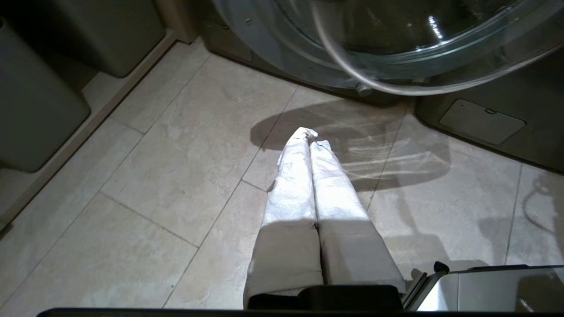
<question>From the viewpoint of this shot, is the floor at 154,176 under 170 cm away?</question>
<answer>Yes</answer>
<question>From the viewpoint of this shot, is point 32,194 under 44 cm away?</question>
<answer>No</answer>
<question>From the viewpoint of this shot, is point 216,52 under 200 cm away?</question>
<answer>Yes</answer>
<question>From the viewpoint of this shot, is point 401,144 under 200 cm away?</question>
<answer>Yes</answer>
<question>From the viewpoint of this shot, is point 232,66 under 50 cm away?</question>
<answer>No</answer>
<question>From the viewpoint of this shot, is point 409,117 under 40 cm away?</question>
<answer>No</answer>
